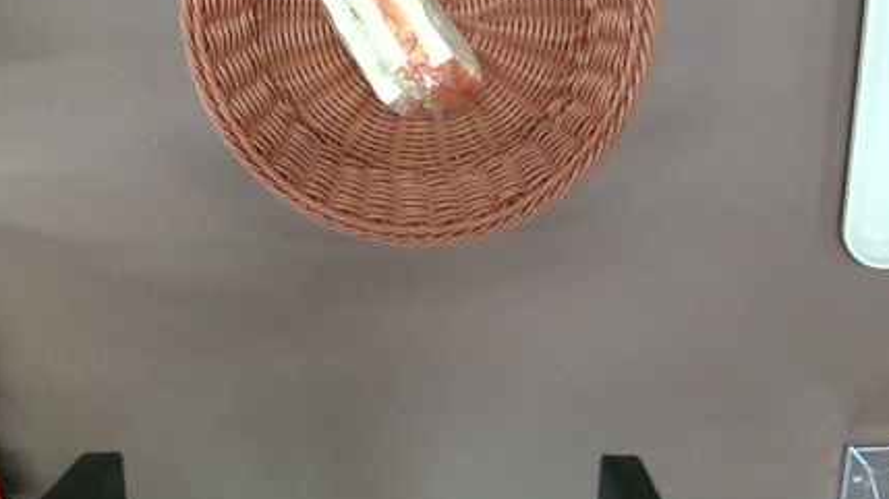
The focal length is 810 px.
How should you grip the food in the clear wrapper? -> Grip it gently so that you don't squash the food or tear the wrapper.
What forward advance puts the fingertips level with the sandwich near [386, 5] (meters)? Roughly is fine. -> 0.30m.
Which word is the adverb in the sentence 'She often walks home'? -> Often
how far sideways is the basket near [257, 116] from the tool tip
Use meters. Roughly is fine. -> Left 0.10m.
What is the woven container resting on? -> A plain grey surface
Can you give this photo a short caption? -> Wrapped food in a wicker basket
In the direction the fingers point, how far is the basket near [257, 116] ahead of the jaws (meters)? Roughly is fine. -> 0.38m.
